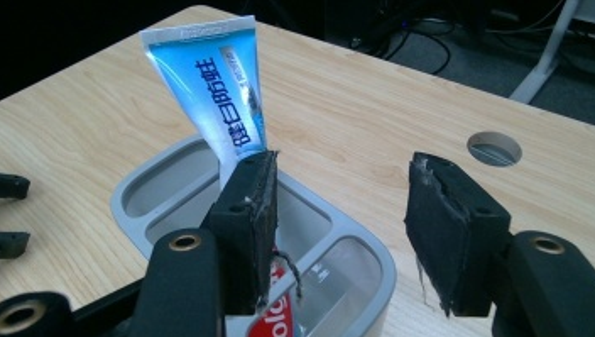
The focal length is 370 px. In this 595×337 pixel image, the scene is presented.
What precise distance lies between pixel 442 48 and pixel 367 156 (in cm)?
158.2

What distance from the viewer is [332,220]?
6.84 inches

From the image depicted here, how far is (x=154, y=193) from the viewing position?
213mm

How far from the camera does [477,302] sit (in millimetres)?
76

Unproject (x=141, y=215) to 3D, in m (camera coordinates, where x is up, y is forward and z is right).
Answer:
(-0.025, 0.199, -0.083)

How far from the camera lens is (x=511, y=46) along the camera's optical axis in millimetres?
1655

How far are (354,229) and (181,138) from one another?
0.287 metres

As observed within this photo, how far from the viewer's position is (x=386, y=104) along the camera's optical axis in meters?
0.409

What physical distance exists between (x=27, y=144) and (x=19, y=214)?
10.8 centimetres

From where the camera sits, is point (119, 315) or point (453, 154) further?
point (453, 154)

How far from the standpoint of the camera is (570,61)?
5.030 feet

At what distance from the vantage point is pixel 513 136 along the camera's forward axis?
35.5cm

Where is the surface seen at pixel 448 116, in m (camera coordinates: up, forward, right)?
(0.056, 0.386, 0.162)

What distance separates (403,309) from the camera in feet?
0.832

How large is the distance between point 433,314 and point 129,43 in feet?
1.827

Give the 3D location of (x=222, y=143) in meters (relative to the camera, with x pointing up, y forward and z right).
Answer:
(0.011, 0.161, -0.032)

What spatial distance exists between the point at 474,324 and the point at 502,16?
207.5cm

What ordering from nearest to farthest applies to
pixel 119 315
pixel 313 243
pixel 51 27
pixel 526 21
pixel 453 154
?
pixel 119 315 < pixel 313 243 < pixel 453 154 < pixel 51 27 < pixel 526 21

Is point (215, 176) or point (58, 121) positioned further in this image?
point (58, 121)

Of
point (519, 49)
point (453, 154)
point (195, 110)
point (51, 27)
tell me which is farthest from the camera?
point (519, 49)

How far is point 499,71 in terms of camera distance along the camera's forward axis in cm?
153.0

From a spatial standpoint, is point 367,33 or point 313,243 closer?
point 313,243

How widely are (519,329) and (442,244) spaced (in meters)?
0.022
